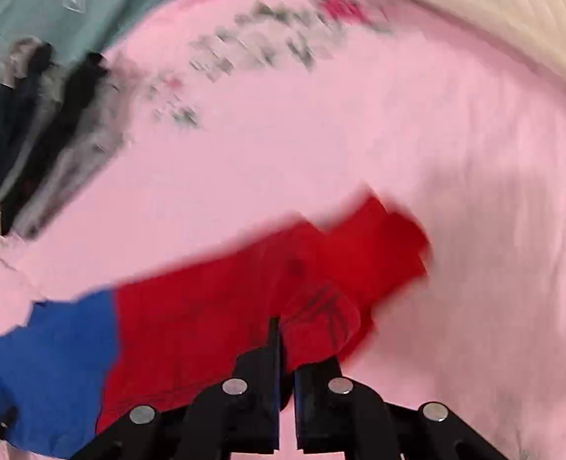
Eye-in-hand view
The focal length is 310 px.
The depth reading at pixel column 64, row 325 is 25.4 centimetres.
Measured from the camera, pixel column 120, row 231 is 29.6 centimetres away.
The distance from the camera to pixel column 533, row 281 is 13.6 centimetres.
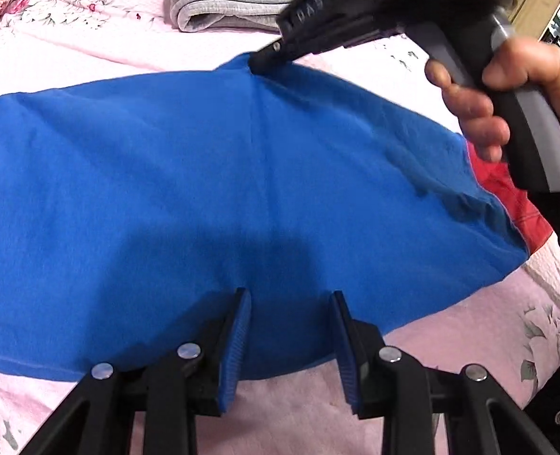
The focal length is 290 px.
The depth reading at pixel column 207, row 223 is 13.4 centimetres.
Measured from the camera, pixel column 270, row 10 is 26.9 centimetres away.
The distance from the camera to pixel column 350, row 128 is 18.7 centimetres.
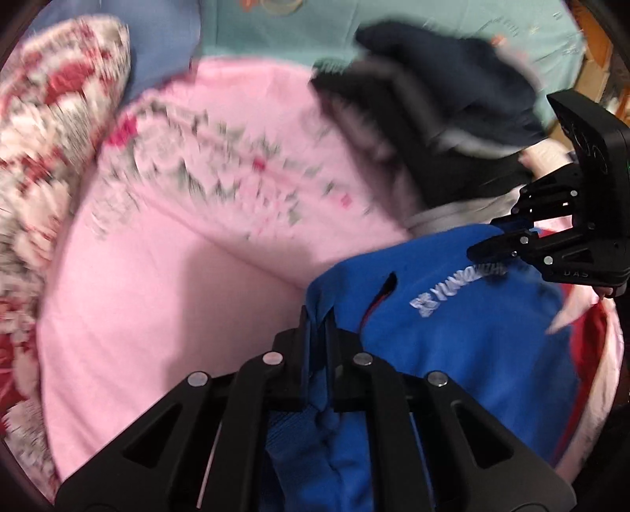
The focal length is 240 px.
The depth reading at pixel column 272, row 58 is 34.5 centimetres.
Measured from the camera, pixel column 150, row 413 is 4.6 centimetres away.
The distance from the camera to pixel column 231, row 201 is 19.8 centimetres.
